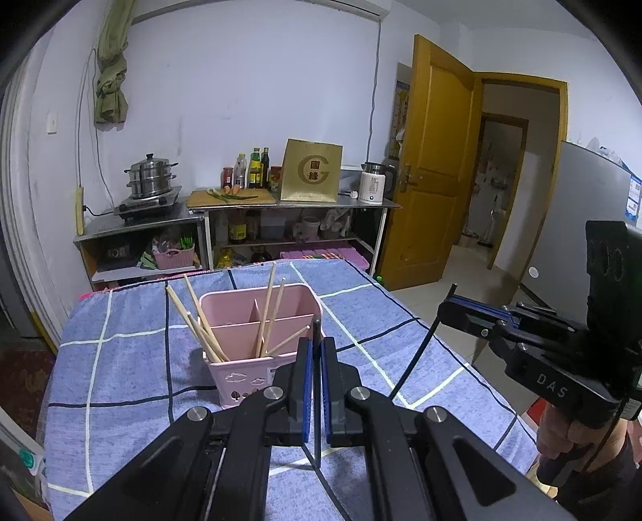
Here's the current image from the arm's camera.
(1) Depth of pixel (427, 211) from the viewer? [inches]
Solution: About 64.0 in.
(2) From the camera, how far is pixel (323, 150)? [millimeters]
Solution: The depth is 1082 mm.
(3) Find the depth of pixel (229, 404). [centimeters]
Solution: Roughly 29.3 cm.
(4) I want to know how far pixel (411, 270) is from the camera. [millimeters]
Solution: Looks like 1860 mm.
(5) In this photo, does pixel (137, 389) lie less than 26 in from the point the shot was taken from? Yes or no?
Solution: yes
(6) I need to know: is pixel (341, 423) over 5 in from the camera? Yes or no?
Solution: no
